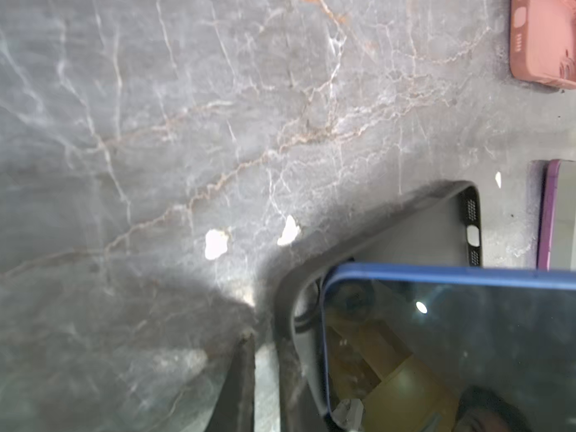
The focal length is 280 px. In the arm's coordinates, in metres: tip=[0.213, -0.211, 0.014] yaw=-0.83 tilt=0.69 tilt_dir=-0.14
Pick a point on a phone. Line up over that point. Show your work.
Phone: at (562, 177)
Going straight down, the gripper lands at: (252, 341)
Offset right in the picture ~ 0.317 m
Offset up in the picture ~ 0.056 m
Picture right, in the arm's axes = (cos(yaw), sin(yaw)) = (cos(-0.83), sin(-0.83)) = (0.675, -0.738)
Picture up, in the arm's axes = (-sin(yaw), cos(yaw)) = (0.738, 0.675)
Move = offset right * picture right + offset up * picture up = 0.317 * (0.675, -0.738) + 0.056 * (0.738, 0.675) = (0.255, -0.196) m
Target = tip + move = (0.213, -0.211) + (0.255, -0.196) = (0.468, -0.407) m
Distance to move = sqrt(0.255**2 + (-0.196)**2) = 0.322 m
Lined up to begin with (within 0.02 m)? 0.322 >= 0.02, so no
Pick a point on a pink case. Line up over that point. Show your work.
Pink case: at (548, 47)
Going straight down, the gripper lands at: (252, 341)
Offset right in the picture ~ 0.284 m
Offset up in the picture ~ 0.160 m
Picture right, in the arm's axes = (cos(yaw), sin(yaw)) = (cos(-0.83), sin(-0.83)) = (0.675, -0.738)
Picture up, in the arm's axes = (-sin(yaw), cos(yaw)) = (0.738, 0.675)
Move = offset right * picture right + offset up * picture up = 0.284 * (0.675, -0.738) + 0.160 * (0.738, 0.675) = (0.310, -0.102) m
Target = tip + move = (0.213, -0.211) + (0.310, -0.102) = (0.523, -0.313) m
Distance to move = sqrt(0.310**2 + (-0.102)**2) = 0.326 m
Lined up to begin with (within 0.02 m)? 0.326 >= 0.02, so no
